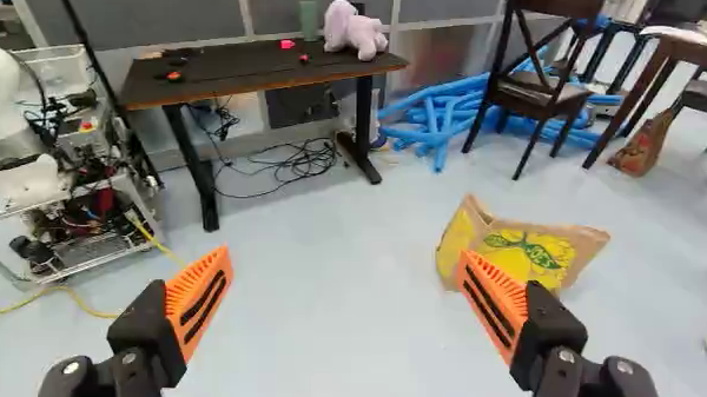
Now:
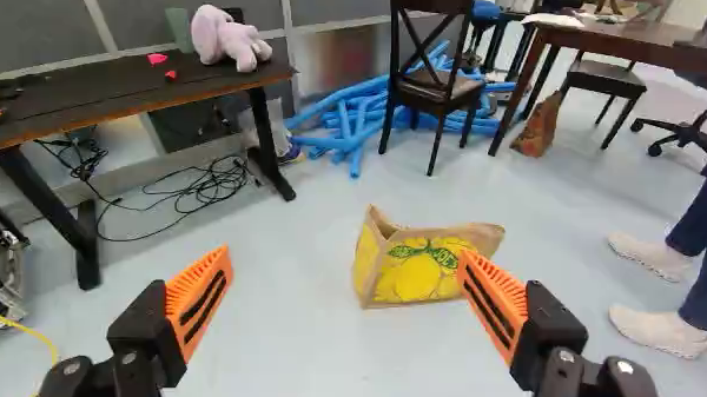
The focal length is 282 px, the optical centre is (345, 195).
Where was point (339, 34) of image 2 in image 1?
[436, 33]
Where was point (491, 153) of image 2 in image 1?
[586, 166]
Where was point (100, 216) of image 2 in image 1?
[216, 174]
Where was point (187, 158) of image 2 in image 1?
[286, 135]
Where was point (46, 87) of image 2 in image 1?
[202, 59]
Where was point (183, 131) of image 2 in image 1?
[294, 109]
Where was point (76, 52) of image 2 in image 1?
[223, 33]
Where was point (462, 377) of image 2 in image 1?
hidden
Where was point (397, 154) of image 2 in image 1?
[482, 155]
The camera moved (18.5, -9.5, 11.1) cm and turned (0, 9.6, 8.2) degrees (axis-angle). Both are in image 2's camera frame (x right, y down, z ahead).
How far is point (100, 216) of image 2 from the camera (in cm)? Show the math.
In image 1: (216, 174)
Lens distortion: small
Without the rotation = (216, 174) rotated by (0, -9.6, -8.2) degrees = (152, 196)
Parallax in x = 152 − 100 = 52 px
Pixels from centre = 152 − 345 = -193 px
Depth = (focal length × move right − pixels from centre × move ahead) / parallax = (282 × 18.5 − (-193) × 11.1) / 52 = (5217 − (-2142.3)) / 52 = 7359.3 / 52 = 141.5 cm
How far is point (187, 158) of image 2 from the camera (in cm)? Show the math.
In image 1: (286, 135)
Lens distortion: small
Without the rotation = (286, 135) rotated by (0, -9.6, -8.2) degrees = (226, 145)
Parallax in x = 226 − 187 = 39 px
Pixels from centre = 226 − 345 = -119 px
Depth = (focal length × move right − pixels from centre × move ahead) / parallax = (282 × 18.5 − (-119) × 11.1) / 39 = (5217 − (-1320.9)) / 39 = 6537.9 / 39 = 167.6 cm
